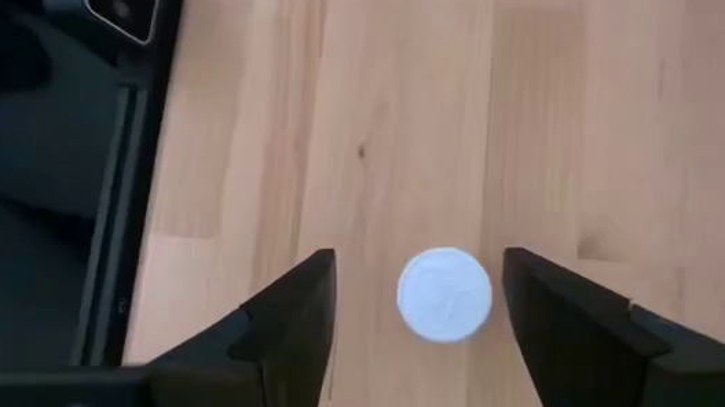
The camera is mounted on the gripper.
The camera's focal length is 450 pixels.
Question: So is the white-capped bottle at x=445, y=294 further from the camera than 80 millimeters, would you say? Answer in JSON.
Answer: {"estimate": true}

Question: Find the depth of point x=549, y=84. I need it in mm. A rough figure will do. Answer in JSON.
Answer: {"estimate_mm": 220}

Question: Point x=533, y=319 vs point x=456, y=147: is the first one nearer the camera? Answer in JSON.
Answer: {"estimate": true}

Question: Report the depth value at point x=218, y=238. I need it in mm. A rough figure will do. Answer in JSON.
Answer: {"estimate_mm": 245}

Question: What's the 3D distance point x=432, y=135 to the white-capped bottle at x=445, y=294 (mm)? A rough figure will do. Answer in JSON.
Answer: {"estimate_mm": 101}

Question: Estimate, in the real 3D scene, the distance from point x=549, y=84 to point x=350, y=215. I need it in mm. A rough figure will do. Answer in JSON.
Answer: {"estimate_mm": 122}

